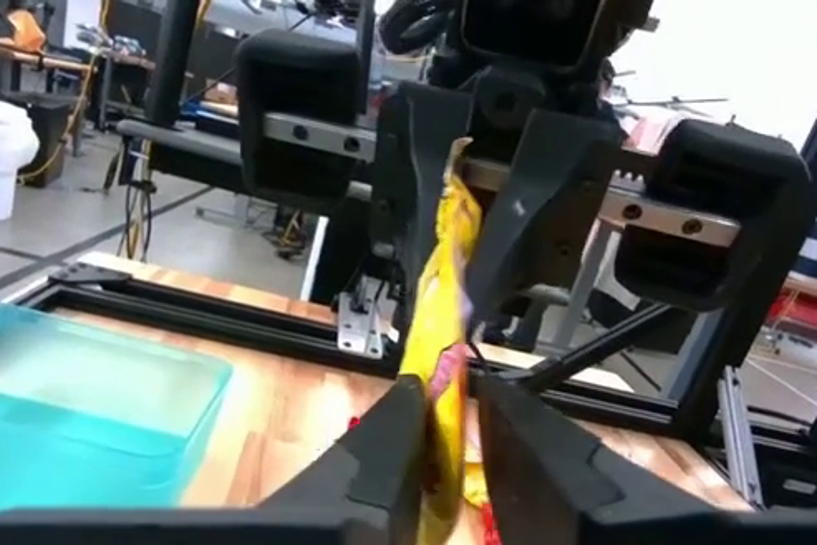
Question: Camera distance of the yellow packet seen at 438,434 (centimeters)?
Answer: about 9.6 cm

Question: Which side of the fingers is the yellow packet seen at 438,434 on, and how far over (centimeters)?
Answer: left: 0.4 cm

